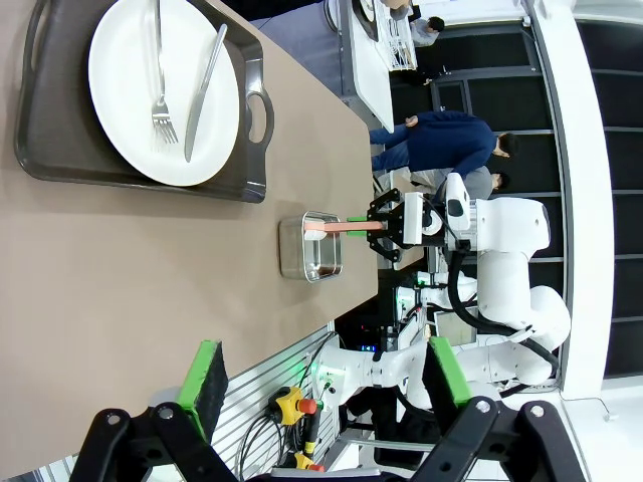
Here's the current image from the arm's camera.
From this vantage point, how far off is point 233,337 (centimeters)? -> 51 cm
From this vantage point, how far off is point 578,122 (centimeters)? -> 332 cm
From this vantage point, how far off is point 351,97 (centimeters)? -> 124 cm
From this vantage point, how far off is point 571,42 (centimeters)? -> 323 cm
